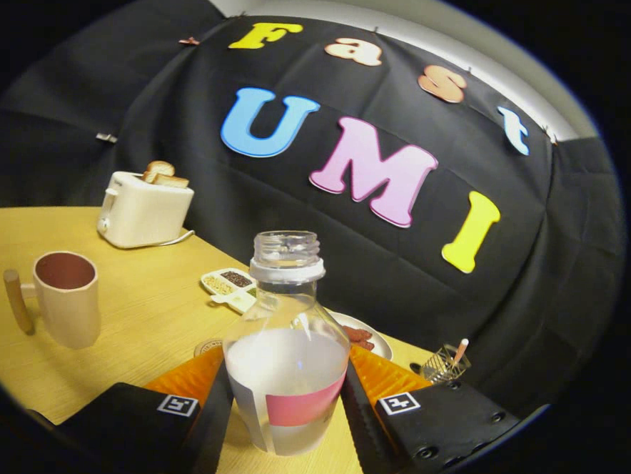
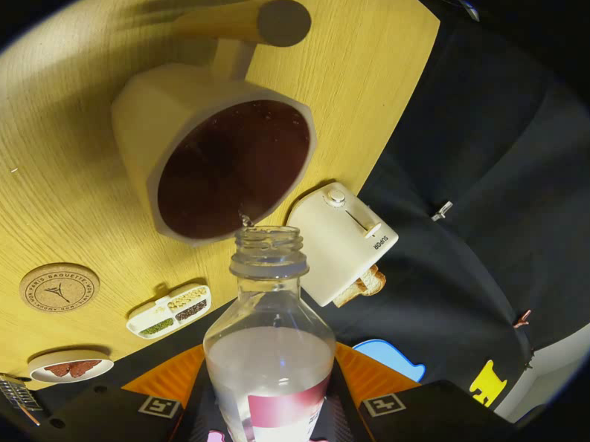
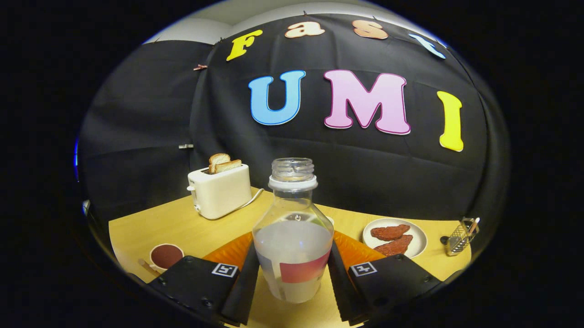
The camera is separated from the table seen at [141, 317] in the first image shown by 24 centimetres.
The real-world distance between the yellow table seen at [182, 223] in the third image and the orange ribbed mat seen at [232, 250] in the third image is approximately 43 centimetres.
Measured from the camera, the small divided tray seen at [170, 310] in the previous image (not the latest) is 32 centimetres away.
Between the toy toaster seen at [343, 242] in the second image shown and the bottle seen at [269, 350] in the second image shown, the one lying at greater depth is the toy toaster.
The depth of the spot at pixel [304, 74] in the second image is 21 centimetres.
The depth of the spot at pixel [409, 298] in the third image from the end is 68 centimetres.
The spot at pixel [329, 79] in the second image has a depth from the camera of 23 centimetres.
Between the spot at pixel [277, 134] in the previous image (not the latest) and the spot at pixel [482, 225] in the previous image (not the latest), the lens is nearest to the spot at pixel [277, 134] in the previous image (not the latest).
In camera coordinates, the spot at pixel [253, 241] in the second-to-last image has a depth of 9 centimetres.
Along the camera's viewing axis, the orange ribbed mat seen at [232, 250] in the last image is 9 centimetres out.
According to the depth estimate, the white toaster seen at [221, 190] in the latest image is 41 centimetres from the camera.
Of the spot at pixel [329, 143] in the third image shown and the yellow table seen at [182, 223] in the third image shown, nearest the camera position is the yellow table seen at [182, 223] in the third image shown.
